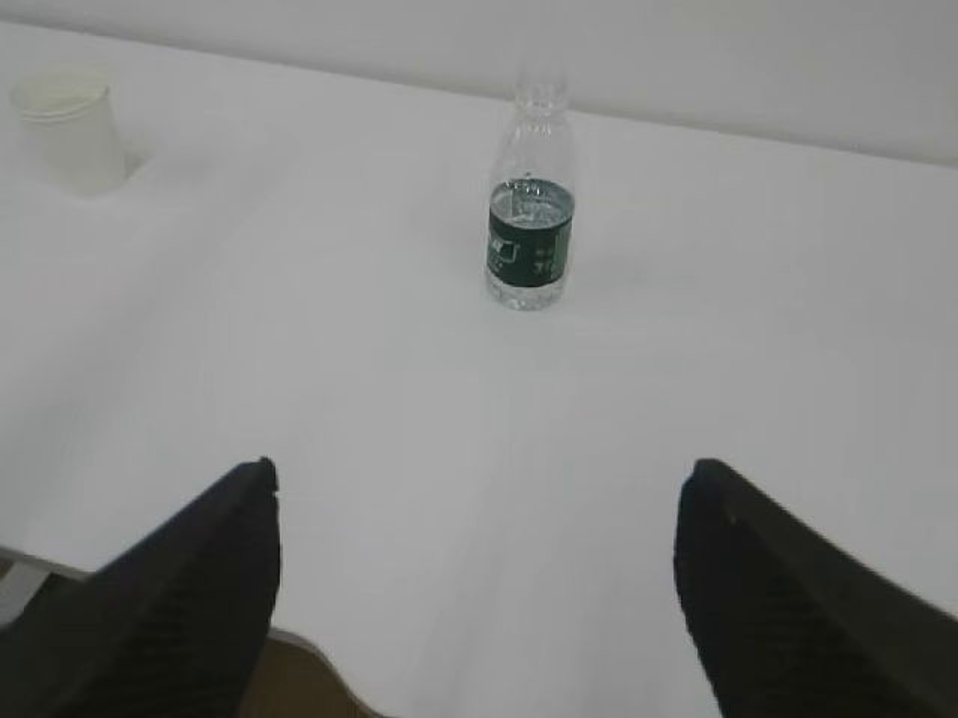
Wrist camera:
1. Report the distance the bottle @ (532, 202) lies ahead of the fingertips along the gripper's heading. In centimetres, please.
Roughly 36.6cm.
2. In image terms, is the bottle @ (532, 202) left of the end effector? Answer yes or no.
no
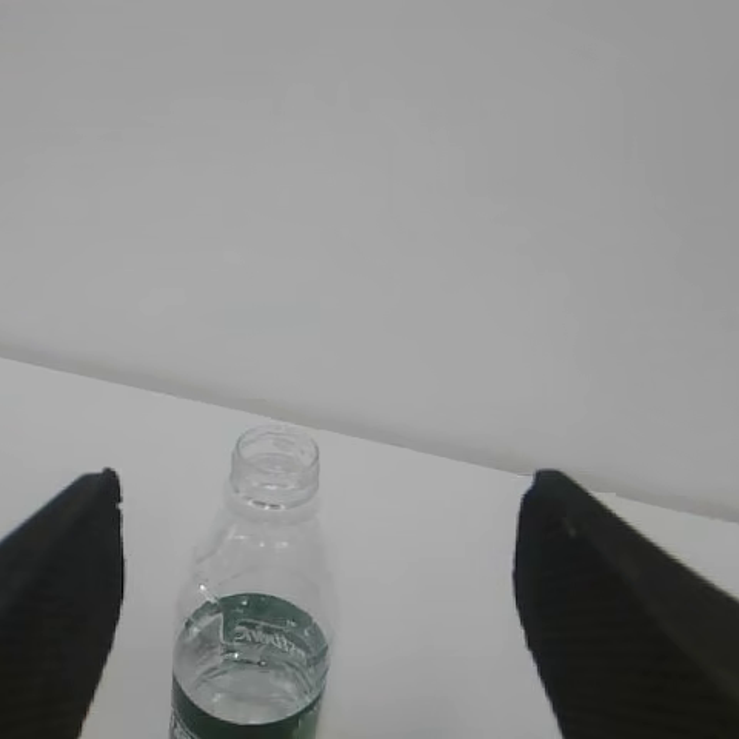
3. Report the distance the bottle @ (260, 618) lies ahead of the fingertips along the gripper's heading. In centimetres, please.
Roughly 9.7cm.
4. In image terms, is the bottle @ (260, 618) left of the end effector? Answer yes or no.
yes
